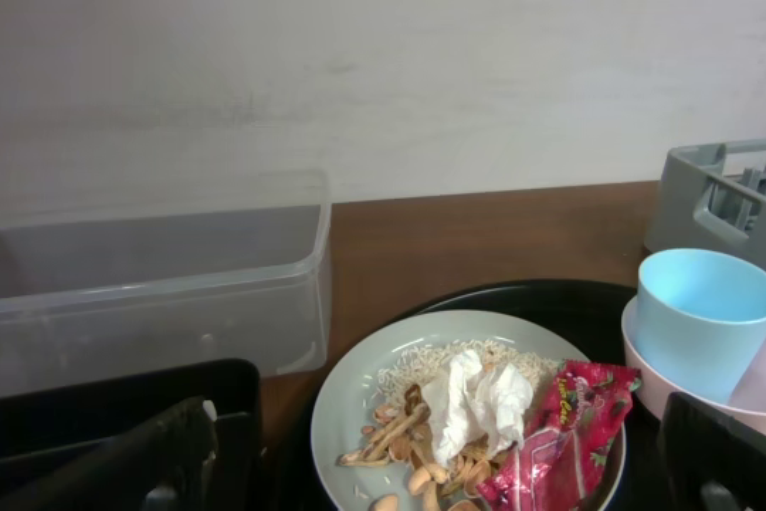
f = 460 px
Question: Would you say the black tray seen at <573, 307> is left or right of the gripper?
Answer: right

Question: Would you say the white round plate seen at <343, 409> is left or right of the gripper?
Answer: left

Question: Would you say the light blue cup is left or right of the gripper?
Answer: right

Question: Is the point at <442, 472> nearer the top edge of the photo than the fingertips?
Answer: no

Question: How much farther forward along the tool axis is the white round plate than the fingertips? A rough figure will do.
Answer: 15 cm

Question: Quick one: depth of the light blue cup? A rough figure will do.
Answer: 30 cm

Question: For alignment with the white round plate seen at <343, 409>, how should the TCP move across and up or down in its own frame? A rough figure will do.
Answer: 6 cm to the left / 15 cm down

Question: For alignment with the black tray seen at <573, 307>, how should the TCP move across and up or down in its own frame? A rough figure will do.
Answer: 11 cm to the right / 14 cm down

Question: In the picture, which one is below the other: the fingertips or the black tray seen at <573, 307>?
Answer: the fingertips

